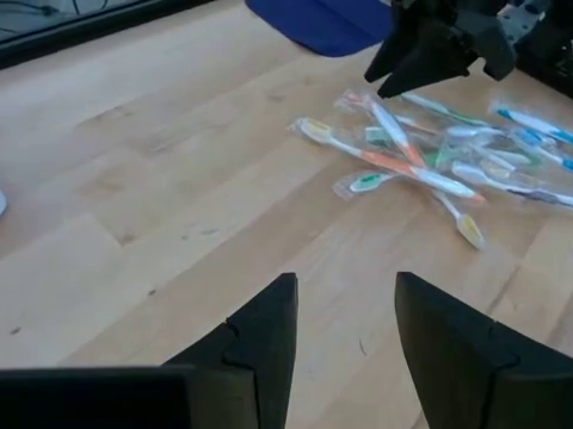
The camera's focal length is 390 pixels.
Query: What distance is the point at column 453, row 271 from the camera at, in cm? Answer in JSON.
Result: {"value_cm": 31.3}
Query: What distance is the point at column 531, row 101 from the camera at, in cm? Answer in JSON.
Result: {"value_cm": 46.7}
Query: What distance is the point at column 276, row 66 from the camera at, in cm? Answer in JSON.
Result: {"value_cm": 45.3}
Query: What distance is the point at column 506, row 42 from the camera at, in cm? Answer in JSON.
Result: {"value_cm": 28.1}
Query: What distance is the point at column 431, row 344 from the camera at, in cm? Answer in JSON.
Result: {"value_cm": 7.9}
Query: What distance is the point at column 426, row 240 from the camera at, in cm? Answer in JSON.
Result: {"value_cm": 32.9}
